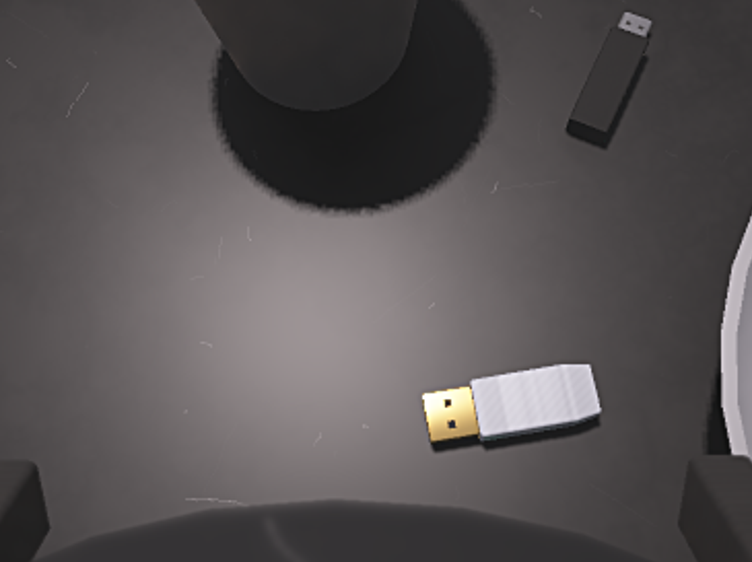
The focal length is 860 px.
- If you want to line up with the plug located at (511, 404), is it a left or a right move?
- Right
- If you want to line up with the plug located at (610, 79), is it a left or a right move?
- Right
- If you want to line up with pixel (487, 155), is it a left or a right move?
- Right
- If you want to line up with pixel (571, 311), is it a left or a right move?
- Right
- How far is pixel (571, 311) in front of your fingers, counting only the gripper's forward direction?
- Roughly 104 millimeters
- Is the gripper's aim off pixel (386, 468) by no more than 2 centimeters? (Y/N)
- N
